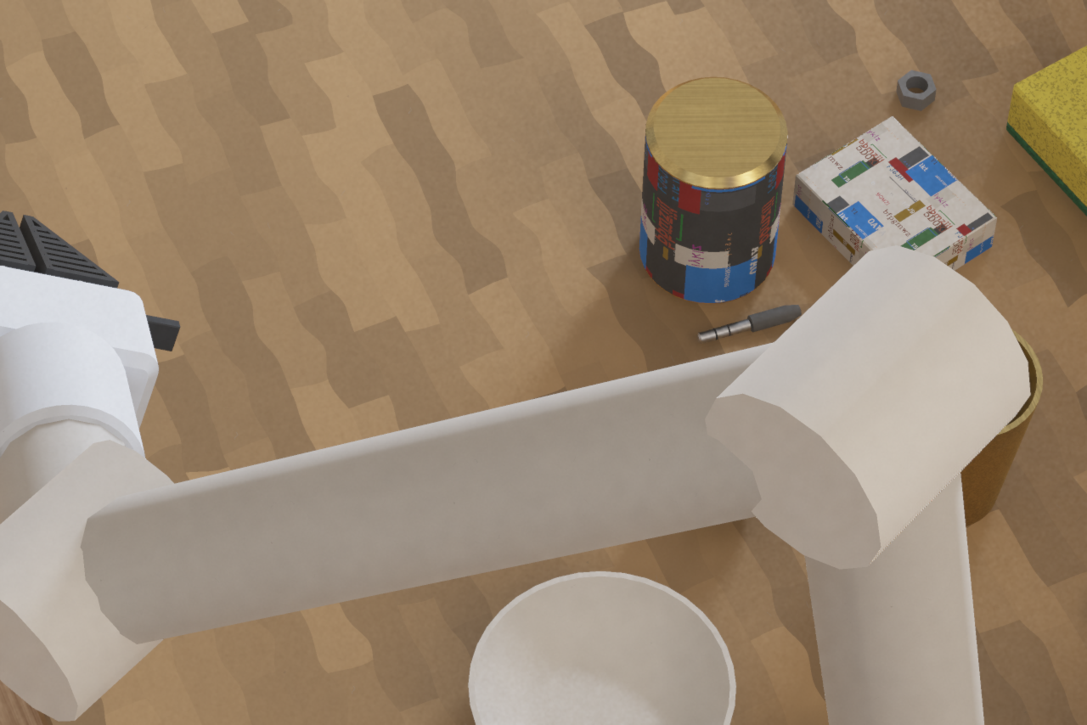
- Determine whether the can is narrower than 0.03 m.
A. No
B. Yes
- A
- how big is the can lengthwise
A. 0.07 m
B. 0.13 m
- B
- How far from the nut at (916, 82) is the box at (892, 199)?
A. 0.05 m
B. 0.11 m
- B
